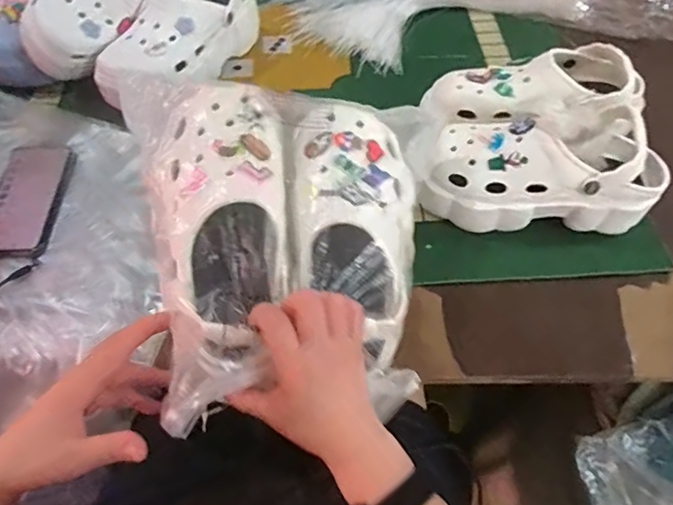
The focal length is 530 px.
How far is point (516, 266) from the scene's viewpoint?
1.983ft

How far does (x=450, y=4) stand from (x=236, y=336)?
722 mm

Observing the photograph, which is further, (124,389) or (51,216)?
(51,216)

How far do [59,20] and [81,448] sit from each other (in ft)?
1.757

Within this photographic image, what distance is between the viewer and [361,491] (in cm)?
38.2

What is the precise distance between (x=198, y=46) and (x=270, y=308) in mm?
453

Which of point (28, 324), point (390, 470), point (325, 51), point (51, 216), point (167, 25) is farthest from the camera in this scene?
point (325, 51)

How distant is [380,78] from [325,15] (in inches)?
6.31

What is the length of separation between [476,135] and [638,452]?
38.4cm

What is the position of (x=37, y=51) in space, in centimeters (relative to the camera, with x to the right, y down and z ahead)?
(-37.9, -25.6, 66.9)

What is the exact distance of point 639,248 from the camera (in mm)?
598

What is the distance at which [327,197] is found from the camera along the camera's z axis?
44.9 centimetres

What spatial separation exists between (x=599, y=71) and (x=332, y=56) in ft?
1.200

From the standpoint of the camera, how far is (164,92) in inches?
18.98

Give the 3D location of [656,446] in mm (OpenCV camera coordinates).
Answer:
(338, 205, 556)

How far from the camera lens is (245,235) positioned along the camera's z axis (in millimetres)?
417

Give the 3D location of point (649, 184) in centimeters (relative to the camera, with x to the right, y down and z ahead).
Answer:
(33.6, -7.3, 56.6)

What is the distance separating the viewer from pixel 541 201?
0.564 meters

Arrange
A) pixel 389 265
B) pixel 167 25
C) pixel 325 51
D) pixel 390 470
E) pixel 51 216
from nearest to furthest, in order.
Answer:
1. pixel 390 470
2. pixel 389 265
3. pixel 51 216
4. pixel 167 25
5. pixel 325 51

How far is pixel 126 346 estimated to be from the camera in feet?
1.319

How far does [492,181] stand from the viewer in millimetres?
568

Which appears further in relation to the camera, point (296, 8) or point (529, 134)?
point (296, 8)

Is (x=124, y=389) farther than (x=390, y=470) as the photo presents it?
Yes
